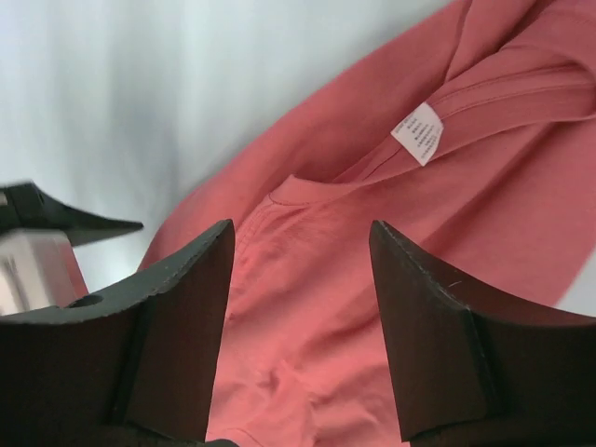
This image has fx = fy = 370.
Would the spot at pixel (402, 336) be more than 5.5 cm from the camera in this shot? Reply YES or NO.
YES.
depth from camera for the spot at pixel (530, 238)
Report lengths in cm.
22.0 cm.
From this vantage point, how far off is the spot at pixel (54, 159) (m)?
0.384 m.
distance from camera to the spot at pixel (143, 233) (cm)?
35.4 cm.
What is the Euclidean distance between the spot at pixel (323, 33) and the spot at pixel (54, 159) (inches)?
12.3 in.
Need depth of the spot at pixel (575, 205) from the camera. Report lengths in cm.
20.8 cm.
